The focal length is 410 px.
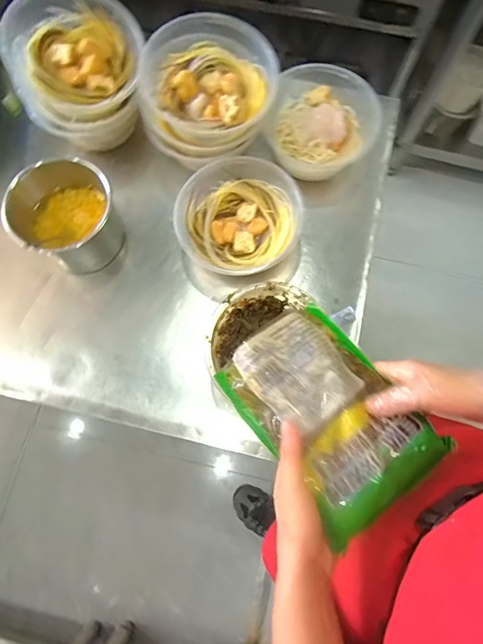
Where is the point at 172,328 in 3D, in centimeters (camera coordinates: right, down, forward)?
(-9.7, 0.9, 57.6)

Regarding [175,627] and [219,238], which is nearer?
[219,238]

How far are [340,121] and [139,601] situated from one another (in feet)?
4.318

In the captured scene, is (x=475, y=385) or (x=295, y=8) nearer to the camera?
(x=475, y=385)

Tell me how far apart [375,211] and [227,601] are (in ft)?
3.750

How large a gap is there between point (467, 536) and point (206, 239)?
0.444 meters

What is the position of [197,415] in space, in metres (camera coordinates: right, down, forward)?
(-0.059, 0.124, 0.542)

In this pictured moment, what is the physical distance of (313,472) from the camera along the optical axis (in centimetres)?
36.0

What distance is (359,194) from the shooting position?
636mm

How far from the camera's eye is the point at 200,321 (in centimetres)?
57.6

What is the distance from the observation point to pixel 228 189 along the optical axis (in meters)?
0.584

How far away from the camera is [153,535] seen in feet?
4.065

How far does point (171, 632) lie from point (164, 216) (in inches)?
45.86

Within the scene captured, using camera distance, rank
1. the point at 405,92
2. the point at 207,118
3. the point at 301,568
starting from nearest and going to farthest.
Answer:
the point at 301,568 → the point at 207,118 → the point at 405,92

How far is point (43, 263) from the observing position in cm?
59.9

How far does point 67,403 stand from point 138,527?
871 millimetres

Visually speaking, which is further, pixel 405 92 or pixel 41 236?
pixel 405 92

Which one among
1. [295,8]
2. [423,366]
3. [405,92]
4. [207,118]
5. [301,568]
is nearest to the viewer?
[301,568]

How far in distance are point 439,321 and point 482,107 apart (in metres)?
0.678

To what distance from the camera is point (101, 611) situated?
1.181m

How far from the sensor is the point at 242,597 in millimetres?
1177

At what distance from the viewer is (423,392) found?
35.5cm

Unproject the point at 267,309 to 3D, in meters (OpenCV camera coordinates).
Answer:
(0.033, -0.016, 0.527)
